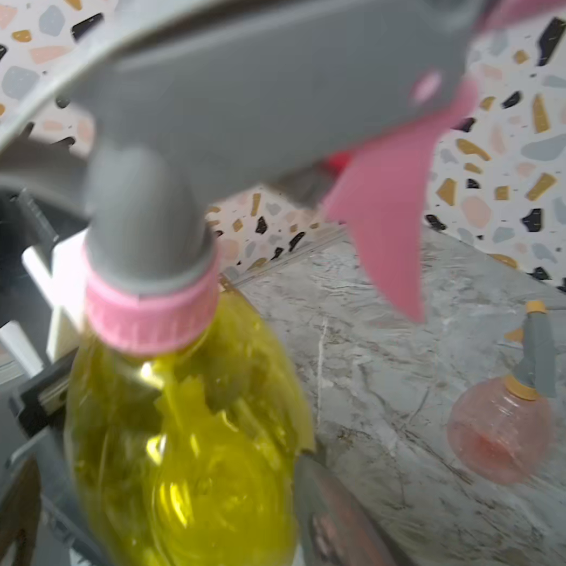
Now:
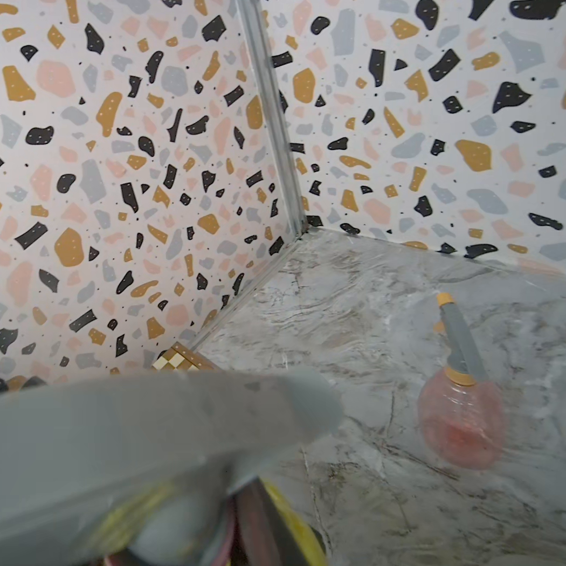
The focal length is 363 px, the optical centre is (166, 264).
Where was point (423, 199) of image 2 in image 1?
[537, 212]
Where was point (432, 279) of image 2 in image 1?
[511, 298]
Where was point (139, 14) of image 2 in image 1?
out of view
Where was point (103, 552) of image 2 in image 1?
moved
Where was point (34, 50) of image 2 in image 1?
out of view
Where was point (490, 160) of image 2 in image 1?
out of view
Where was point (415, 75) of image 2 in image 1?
out of view
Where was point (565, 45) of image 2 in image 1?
out of view
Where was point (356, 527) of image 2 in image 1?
[350, 486]
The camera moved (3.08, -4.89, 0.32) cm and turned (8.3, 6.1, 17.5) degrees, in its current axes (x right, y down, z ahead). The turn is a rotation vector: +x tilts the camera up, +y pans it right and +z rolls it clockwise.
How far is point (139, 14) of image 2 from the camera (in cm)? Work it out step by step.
Same point in image 1: out of view, so can't triangulate
Depth ≈ 63.6 cm
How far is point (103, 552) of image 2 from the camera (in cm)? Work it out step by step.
Same point in image 1: it moved, so can't triangulate
Depth ≈ 7.1 cm
